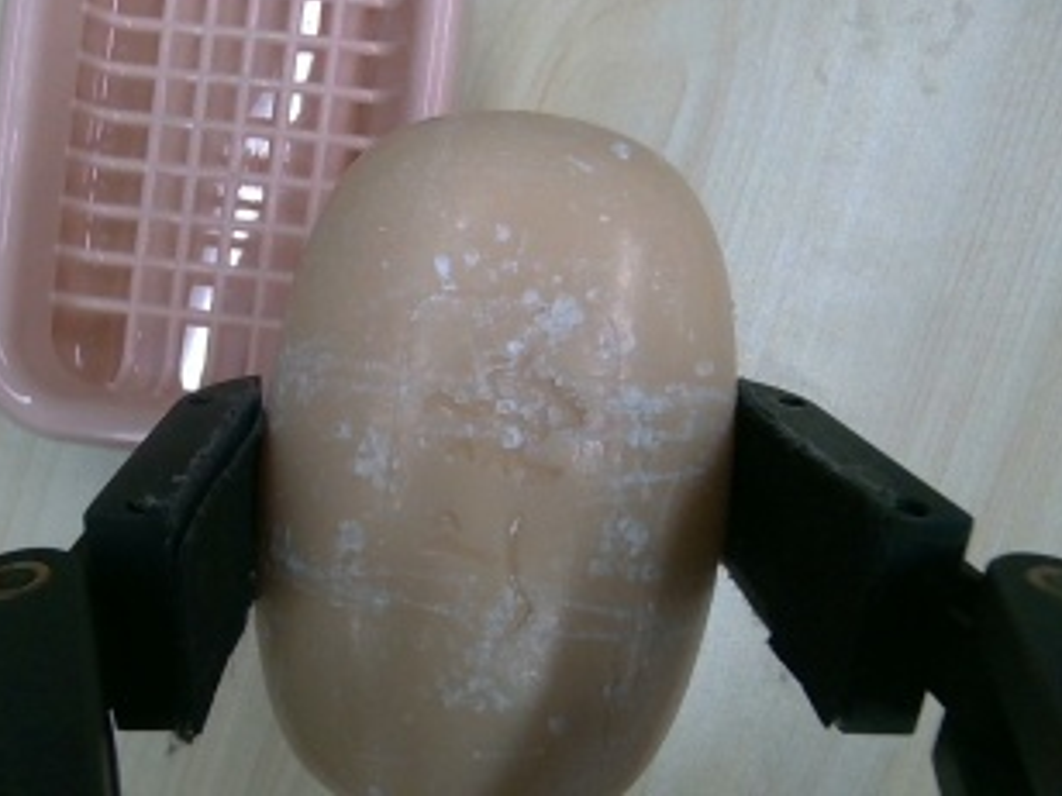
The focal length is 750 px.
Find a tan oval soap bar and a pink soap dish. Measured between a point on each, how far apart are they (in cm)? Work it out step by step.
Tan oval soap bar: pixel (505, 391), depth ~ 7.6 cm
Pink soap dish: pixel (198, 87), depth ~ 15.6 cm
Gap across the image ~ 8.3 cm
Depth gap = 15.6 - 7.6 = 8.0 cm
Straight-line distance = sqrt(gap across the image**2 + depth gap**2) = sqrt(8.3**2 + 8.0**2) = 11.5 cm
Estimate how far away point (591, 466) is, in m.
0.077
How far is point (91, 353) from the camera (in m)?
0.154
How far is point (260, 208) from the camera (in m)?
0.158
